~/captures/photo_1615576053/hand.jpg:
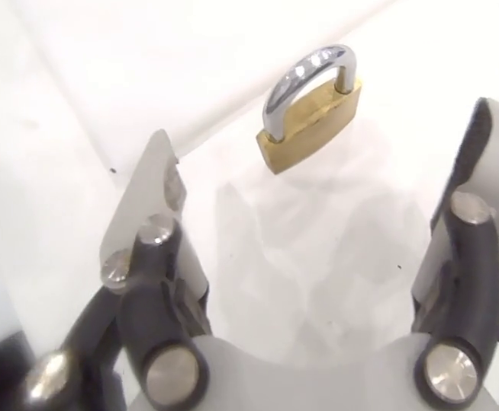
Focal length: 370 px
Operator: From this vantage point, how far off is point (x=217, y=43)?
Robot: Approx. 17.7 centimeters
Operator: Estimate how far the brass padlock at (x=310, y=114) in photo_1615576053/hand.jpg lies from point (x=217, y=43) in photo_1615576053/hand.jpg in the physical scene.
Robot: Approx. 7.4 centimeters
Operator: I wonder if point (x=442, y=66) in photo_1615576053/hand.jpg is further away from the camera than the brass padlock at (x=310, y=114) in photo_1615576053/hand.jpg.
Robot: Yes
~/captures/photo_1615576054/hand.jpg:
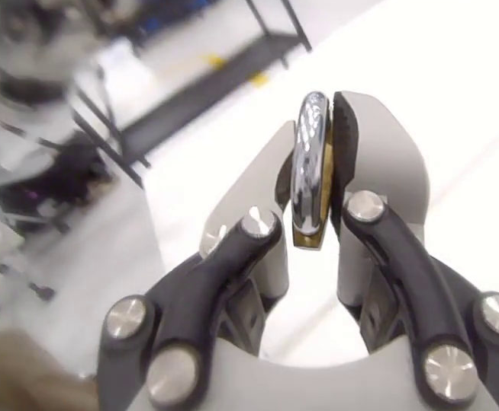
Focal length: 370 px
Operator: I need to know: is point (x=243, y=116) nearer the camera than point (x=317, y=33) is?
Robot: Yes
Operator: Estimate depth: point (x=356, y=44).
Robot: Approx. 55.7 centimeters
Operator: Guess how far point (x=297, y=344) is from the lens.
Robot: Approx. 29.0 centimeters
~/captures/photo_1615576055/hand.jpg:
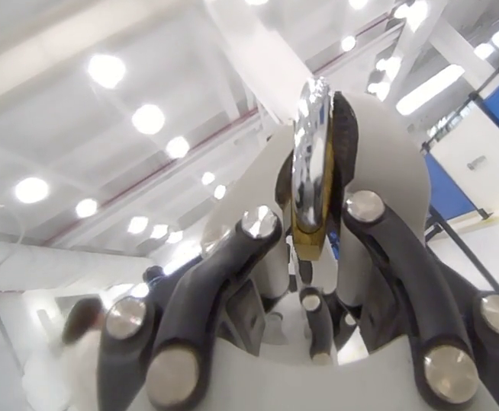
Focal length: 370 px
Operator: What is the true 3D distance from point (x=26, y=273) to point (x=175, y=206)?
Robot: Approx. 263.8 centimeters
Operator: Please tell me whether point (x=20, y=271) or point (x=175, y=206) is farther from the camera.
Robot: Point (x=175, y=206)
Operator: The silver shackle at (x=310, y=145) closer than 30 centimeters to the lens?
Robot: Yes
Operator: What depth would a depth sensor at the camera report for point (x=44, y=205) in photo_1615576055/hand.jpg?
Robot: Approx. 648.3 centimeters
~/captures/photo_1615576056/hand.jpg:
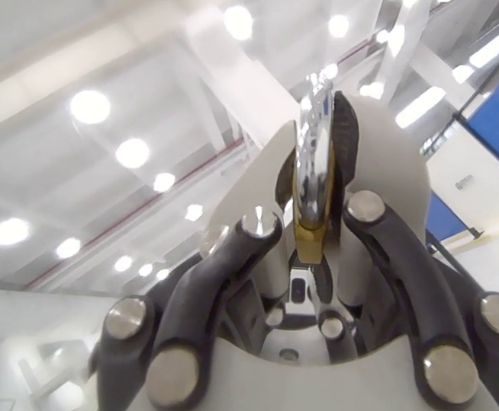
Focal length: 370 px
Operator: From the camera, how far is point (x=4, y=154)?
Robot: Approx. 480.0 centimeters
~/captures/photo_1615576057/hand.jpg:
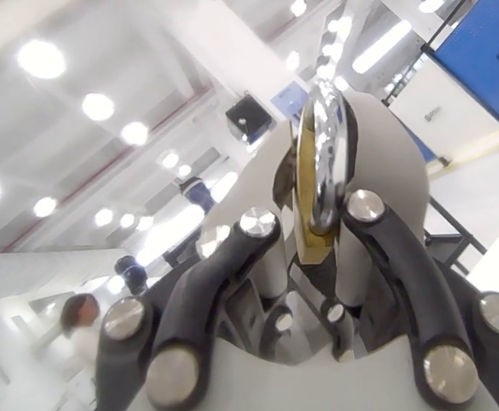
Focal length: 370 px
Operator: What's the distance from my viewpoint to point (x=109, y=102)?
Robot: Approx. 568.9 centimeters
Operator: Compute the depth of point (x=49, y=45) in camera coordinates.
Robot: Approx. 434.0 centimeters
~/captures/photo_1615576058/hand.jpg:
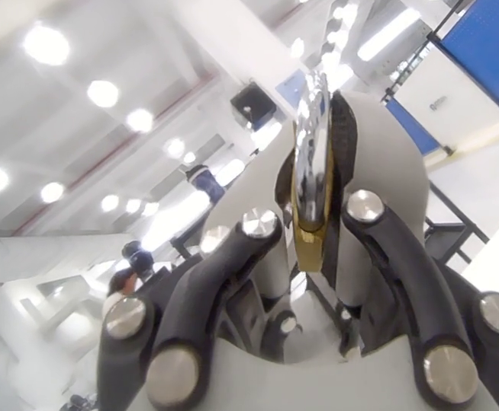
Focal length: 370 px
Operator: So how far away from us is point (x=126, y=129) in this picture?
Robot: Approx. 674.6 centimeters
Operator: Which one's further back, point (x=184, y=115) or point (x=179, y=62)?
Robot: Point (x=184, y=115)
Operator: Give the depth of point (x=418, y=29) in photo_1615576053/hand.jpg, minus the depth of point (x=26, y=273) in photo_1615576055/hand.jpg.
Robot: -661.3 centimeters
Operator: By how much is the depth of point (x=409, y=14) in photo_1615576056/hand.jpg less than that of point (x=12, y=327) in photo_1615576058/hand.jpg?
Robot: 196.1 centimeters
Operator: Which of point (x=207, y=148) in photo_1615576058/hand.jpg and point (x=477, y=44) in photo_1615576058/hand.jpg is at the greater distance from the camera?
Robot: Point (x=207, y=148) in photo_1615576058/hand.jpg
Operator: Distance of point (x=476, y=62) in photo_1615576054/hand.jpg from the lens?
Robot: Approx. 36.4 centimeters
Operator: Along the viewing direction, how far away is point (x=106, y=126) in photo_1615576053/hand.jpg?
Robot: Approx. 17.7 centimeters
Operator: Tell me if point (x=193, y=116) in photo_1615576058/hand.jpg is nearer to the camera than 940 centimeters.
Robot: Yes
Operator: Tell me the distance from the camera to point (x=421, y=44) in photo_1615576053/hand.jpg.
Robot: Approx. 16.1 centimeters
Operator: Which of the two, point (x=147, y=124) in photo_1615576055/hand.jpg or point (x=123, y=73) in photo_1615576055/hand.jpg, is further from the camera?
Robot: Point (x=147, y=124) in photo_1615576055/hand.jpg
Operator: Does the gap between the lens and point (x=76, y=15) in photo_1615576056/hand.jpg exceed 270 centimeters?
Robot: Yes
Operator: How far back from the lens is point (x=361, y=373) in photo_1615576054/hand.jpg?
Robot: Approx. 6.5 centimeters
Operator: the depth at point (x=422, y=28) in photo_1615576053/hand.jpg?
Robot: Approx. 16.2 centimeters
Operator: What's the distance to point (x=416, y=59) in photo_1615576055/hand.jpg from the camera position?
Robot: Approx. 603.8 centimeters
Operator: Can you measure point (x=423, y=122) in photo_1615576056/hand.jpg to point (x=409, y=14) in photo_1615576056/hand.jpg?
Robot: Approx. 193.6 centimeters
